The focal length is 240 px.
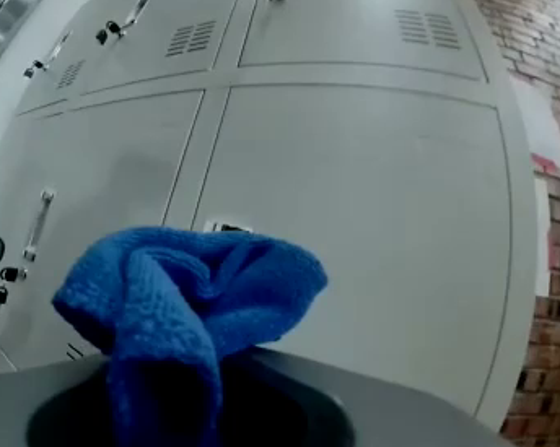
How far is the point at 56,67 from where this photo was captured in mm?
349

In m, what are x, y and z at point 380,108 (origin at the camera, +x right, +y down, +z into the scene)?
(0.092, -0.098, 0.211)

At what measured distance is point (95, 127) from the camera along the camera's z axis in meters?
0.263

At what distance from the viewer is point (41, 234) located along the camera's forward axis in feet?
0.763

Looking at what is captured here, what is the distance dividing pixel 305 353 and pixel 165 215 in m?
0.168

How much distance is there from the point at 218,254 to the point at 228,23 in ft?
1.079

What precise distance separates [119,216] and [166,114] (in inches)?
5.13

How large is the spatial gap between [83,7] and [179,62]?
2.090ft

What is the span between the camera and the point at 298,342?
175 mm

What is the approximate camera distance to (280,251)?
10.6 centimetres

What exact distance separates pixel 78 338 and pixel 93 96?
0.358 metres

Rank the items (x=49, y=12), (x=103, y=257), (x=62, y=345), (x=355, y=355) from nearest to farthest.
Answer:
(x=103, y=257), (x=355, y=355), (x=62, y=345), (x=49, y=12)

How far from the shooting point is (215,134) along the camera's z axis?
22.7cm

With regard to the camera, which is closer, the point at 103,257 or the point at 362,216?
the point at 103,257

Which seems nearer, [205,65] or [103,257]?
[103,257]

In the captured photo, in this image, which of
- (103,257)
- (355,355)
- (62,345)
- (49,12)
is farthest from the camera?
(49,12)

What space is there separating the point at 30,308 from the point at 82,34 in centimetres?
61.5

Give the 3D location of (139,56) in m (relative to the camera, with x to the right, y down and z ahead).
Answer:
(-0.197, -0.262, 0.286)

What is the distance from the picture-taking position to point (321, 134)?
21.2 centimetres

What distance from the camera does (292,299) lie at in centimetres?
9.9

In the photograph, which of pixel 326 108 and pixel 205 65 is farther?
pixel 205 65

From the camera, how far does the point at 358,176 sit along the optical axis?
199mm

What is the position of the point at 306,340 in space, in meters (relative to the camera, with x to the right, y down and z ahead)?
(0.022, 0.084, 0.175)
